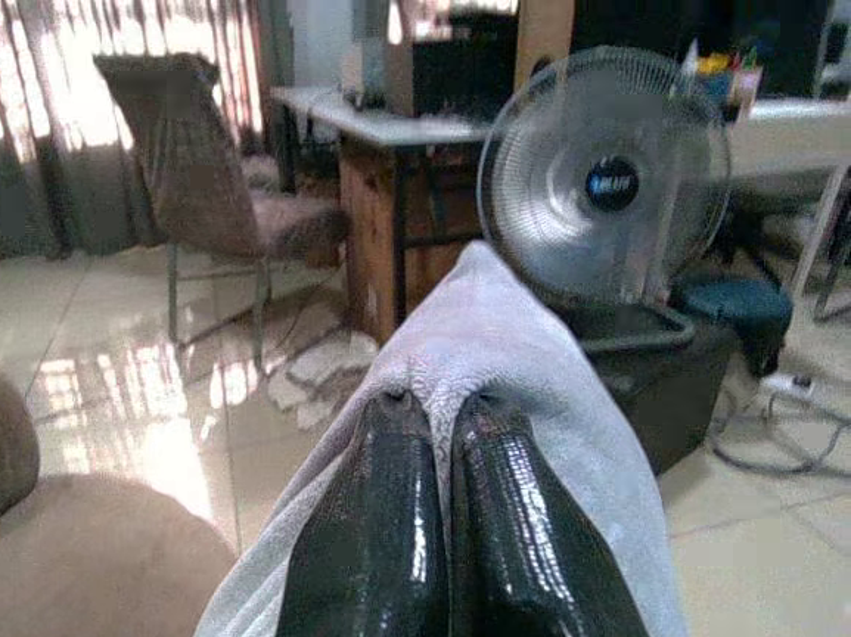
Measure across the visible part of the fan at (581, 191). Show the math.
True size ~ 43.3 cm
Opposite edges: (479, 165), (717, 227)
Size in pixels = sqrt((717 - 479)**2 + (227 - 165)**2) = 246 px
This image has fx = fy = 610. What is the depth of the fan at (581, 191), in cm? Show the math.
Distance from the camera = focal length * true size / size in pixels = 610 * 43.3 / 246 = 107.4 cm
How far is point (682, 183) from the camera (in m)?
1.064
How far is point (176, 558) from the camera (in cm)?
65.0
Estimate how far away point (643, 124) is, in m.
1.038
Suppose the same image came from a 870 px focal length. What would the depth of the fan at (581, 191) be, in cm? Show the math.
Distance from the camera = focal length * true size / size in pixels = 870 * 43.3 / 246 = 153.1 cm
